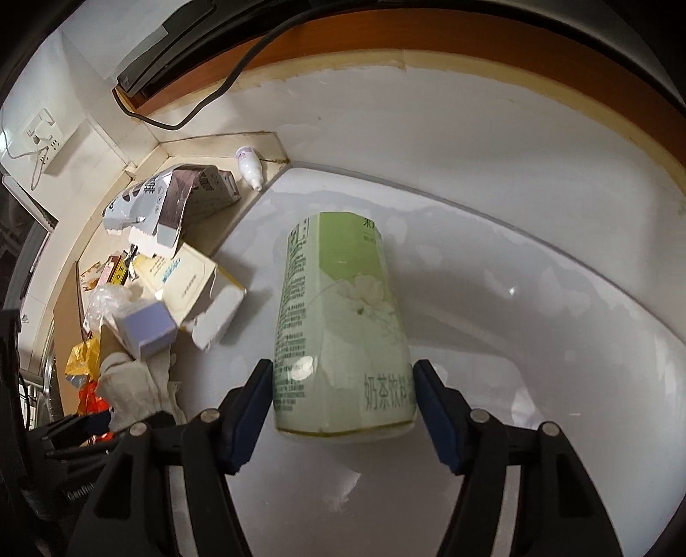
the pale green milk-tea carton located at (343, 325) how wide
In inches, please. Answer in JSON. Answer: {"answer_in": 2.2}
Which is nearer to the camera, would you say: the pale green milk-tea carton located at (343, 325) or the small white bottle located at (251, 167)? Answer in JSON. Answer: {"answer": "pale green milk-tea carton"}
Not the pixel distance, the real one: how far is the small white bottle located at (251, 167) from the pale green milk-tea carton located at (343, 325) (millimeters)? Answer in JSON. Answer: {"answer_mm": 226}
